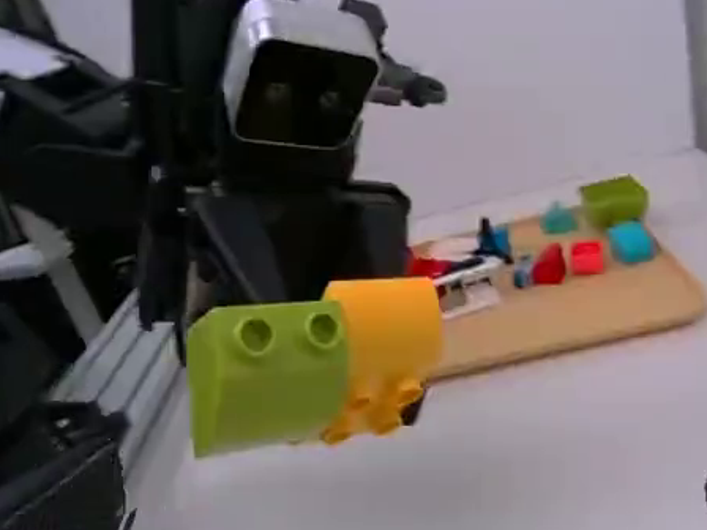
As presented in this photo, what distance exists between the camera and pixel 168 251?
9.22 inches

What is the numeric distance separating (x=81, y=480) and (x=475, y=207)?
81.1 centimetres

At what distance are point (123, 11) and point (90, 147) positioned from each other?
1.896ft

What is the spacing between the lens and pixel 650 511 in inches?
14.40

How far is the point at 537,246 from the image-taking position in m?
0.702

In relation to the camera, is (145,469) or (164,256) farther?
(145,469)

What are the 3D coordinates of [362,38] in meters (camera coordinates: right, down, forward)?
(0.003, -0.073, 0.197)

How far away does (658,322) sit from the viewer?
1.657 feet

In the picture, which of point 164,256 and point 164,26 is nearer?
point 164,256

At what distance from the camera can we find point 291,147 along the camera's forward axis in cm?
21.7

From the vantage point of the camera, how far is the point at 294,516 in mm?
460

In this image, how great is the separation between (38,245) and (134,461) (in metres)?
0.753

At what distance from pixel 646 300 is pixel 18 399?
19.71 inches

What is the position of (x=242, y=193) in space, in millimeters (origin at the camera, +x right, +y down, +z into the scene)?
(-37, -25, 216)

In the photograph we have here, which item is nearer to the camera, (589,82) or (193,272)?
(193,272)

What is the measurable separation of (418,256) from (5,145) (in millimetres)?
516

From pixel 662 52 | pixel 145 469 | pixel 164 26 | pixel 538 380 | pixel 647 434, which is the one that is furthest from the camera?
pixel 662 52

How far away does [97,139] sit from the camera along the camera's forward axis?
0.951 ft

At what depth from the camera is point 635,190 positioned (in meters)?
0.652

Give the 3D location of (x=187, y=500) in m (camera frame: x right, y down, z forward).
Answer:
(-0.131, 0.187, 0.511)

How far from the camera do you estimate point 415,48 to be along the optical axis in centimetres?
78.6

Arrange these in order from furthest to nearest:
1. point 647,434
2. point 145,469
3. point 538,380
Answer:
point 145,469 > point 538,380 > point 647,434

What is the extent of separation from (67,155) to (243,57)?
0.463ft
